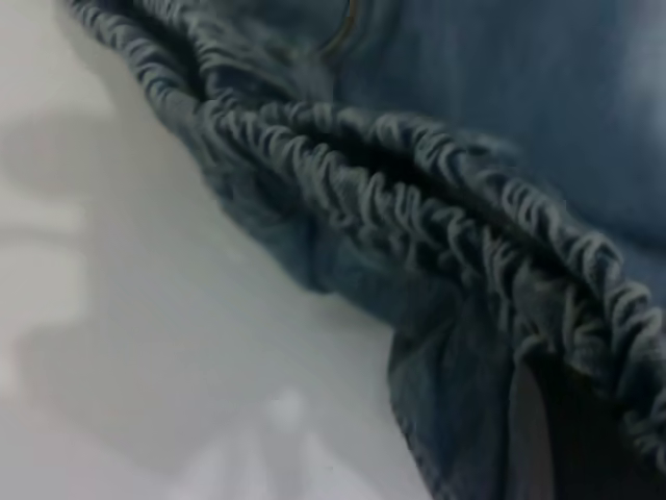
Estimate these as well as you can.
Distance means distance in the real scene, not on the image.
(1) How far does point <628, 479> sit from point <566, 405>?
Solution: 2.0 cm.
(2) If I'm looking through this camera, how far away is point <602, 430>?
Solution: 10.0 cm.
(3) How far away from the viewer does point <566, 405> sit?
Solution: 10.6 cm.
